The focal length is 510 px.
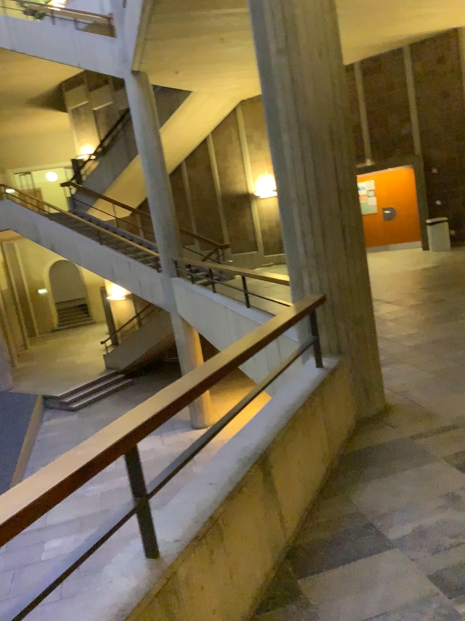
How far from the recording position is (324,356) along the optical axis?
332cm

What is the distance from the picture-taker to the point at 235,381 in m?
2.32

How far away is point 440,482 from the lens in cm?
259

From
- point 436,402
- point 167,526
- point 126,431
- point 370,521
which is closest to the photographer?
point 126,431

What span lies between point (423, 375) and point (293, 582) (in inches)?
95.8

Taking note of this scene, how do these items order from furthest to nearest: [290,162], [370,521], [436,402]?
[436,402], [290,162], [370,521]

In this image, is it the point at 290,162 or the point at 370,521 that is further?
the point at 290,162

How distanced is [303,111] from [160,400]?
2160 mm

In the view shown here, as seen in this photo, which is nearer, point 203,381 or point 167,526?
point 167,526

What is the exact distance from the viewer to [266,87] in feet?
10.4

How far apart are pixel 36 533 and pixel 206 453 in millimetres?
1036

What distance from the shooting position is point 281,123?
3.19 m

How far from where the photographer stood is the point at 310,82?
3.08 metres

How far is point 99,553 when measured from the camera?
61.4 inches

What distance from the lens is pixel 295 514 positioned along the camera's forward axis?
2447mm

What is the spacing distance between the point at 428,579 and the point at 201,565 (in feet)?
2.97

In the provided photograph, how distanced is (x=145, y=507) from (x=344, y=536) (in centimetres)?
112

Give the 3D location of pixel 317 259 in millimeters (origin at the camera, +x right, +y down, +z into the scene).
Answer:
(547, -281, 3279)

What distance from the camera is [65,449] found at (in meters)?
2.33

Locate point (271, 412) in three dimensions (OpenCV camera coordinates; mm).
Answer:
(201, 547, 2594)

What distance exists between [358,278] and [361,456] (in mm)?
1102

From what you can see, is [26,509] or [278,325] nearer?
[26,509]

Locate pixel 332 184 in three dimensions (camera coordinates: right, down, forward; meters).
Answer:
(0.63, -0.74, 3.20)
